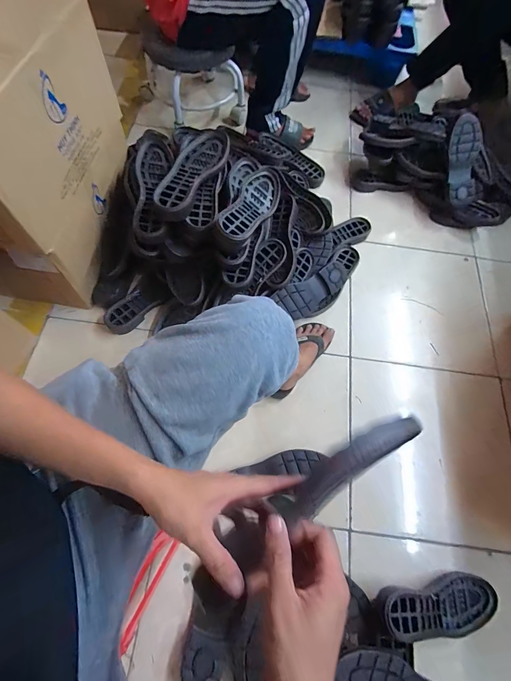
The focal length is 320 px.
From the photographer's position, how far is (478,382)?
897 millimetres

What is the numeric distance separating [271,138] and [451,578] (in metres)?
1.361

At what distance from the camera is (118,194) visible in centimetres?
88.5

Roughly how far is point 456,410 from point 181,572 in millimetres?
782

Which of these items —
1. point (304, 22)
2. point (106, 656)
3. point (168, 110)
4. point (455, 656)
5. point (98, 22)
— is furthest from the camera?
point (98, 22)

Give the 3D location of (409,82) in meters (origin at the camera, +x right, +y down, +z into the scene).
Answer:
(0.615, -1.030, 1.273)

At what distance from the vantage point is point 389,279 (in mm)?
997

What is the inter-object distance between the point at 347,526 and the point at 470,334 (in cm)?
68.4

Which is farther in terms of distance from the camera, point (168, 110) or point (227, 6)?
point (168, 110)

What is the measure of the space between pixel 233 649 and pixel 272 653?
0.483 meters

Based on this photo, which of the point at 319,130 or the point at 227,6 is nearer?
the point at 227,6

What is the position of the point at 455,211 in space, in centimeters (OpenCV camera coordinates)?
(68.0, -43.7, 108.4)

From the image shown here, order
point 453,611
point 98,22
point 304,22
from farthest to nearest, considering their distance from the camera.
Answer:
point 98,22 > point 304,22 > point 453,611

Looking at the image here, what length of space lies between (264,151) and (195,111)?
31.5 centimetres

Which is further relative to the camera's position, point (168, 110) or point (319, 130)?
point (319, 130)

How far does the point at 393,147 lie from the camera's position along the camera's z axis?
108.9 centimetres

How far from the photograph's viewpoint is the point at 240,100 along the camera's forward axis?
1.191m

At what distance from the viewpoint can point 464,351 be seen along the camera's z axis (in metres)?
0.949

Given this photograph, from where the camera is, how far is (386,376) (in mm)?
872

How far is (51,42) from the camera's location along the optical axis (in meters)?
0.615

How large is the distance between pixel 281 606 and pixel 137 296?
75.8 cm

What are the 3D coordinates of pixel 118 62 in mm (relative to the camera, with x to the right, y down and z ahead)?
(-556, -1130, 1298)

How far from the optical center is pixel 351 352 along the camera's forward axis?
2.854 ft
